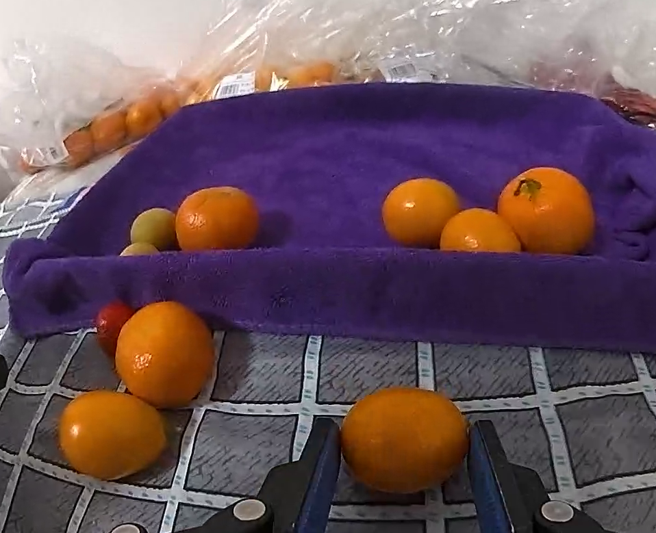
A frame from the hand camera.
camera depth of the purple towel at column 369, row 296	148 millimeters
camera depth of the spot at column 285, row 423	138 millimeters
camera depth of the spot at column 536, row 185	156 millimeters
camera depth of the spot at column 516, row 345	144 millimeters
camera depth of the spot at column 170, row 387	140 millimeters
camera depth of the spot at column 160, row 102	423 millimeters
